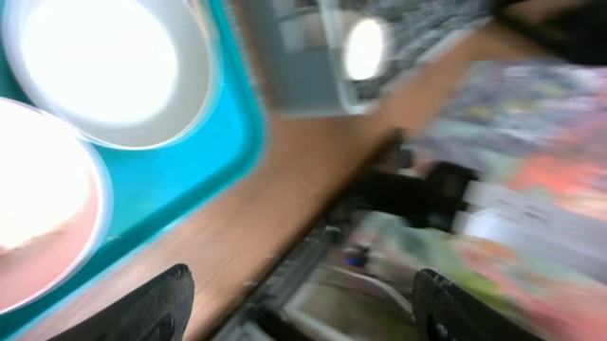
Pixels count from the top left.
Relative to my gripper, is the teal tray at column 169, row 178 on the left or the right? Answer: left
Distance the end effector must still advance to come level with the teal tray? (in centimeters) Answer: ~17.1 cm
